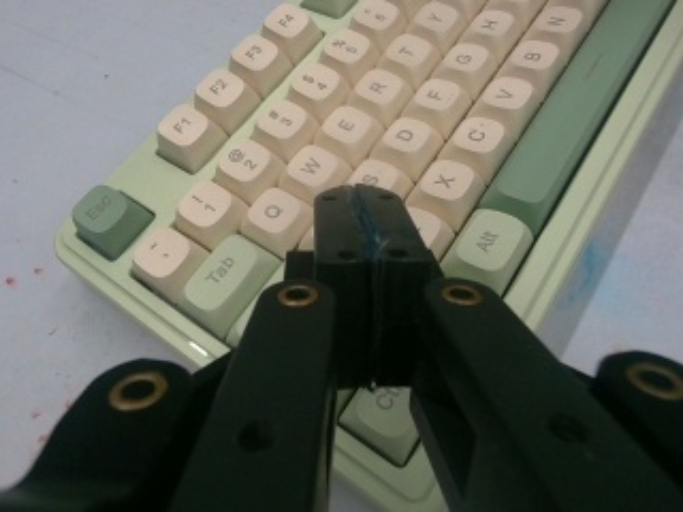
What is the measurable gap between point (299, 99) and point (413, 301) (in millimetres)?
96

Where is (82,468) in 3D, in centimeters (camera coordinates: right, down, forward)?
(-2.8, 2.3, 4.9)

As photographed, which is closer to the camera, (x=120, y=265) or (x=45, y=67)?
(x=120, y=265)

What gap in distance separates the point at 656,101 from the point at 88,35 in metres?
0.28

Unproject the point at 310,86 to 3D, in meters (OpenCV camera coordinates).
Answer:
(-0.010, -0.056, 0.154)

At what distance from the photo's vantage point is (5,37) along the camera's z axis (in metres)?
0.28

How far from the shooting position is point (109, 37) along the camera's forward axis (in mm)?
256

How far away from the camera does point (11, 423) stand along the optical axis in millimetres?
150

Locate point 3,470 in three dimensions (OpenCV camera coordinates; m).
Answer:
(-0.107, 0.068, 0.142)

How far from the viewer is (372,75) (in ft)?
0.51

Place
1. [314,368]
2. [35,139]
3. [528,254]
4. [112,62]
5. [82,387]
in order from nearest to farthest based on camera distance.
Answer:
[314,368], [528,254], [82,387], [35,139], [112,62]

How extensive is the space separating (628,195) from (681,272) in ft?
0.10

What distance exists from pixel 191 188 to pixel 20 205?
10.7 cm

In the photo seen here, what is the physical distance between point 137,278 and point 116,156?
95mm

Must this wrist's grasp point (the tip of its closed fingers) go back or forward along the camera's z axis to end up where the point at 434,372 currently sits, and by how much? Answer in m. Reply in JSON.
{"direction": "back", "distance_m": 0.031}

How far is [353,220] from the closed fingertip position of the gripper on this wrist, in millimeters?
12

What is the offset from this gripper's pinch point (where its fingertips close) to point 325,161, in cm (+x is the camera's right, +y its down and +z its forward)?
(-0.7, -2.4, 3.4)

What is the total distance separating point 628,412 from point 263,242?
0.320 feet

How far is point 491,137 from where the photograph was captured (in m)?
0.14

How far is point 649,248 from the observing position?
14.3cm

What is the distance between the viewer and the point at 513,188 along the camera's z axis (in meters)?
0.13

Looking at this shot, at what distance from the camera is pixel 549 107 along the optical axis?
141 millimetres

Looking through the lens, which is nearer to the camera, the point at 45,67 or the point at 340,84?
the point at 340,84

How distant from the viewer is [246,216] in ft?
0.44

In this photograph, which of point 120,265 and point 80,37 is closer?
point 120,265

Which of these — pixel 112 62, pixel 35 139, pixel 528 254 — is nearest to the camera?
pixel 528 254

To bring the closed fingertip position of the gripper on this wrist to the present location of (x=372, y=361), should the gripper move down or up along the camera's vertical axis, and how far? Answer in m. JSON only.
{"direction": "down", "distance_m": 0.024}
